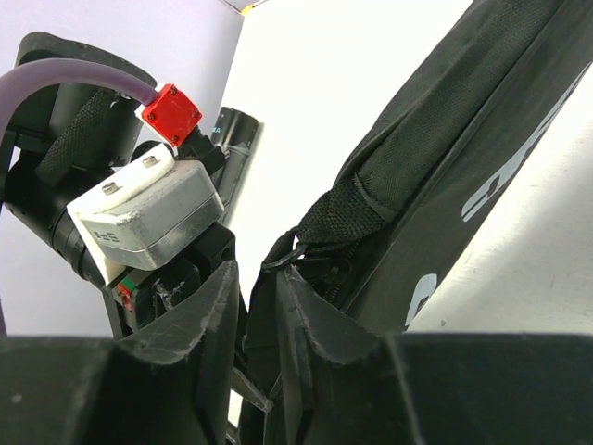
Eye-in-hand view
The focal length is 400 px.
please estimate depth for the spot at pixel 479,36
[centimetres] 11.8 centimetres
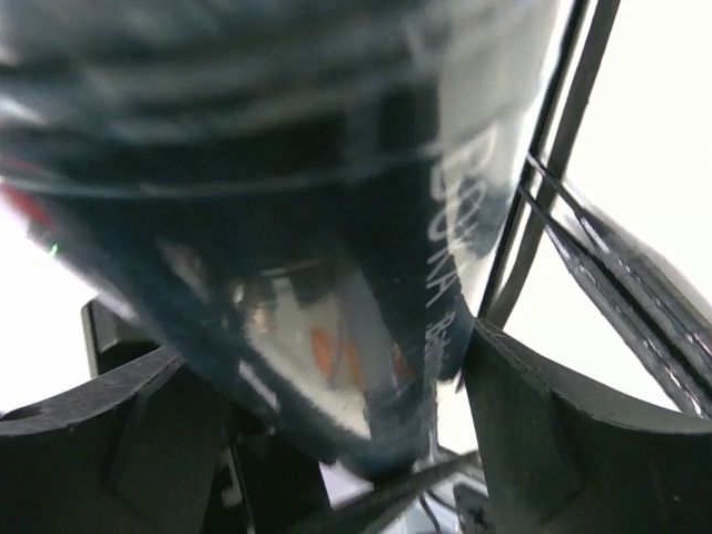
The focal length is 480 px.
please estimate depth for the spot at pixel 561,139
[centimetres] 37.4 centimetres
